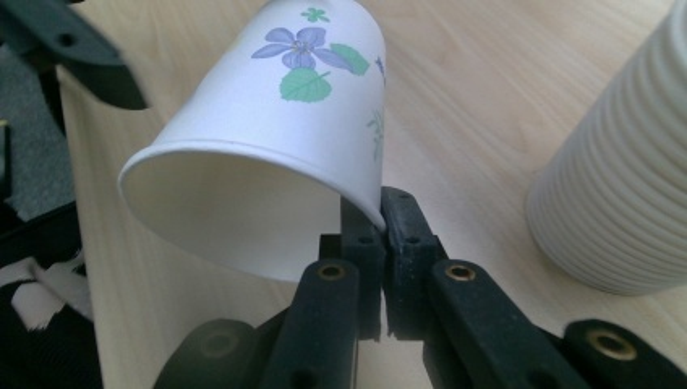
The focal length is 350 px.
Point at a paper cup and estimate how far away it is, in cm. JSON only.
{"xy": [266, 149], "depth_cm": 7.0}
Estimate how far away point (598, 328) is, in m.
0.054
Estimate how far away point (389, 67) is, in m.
0.236
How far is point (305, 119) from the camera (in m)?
0.078
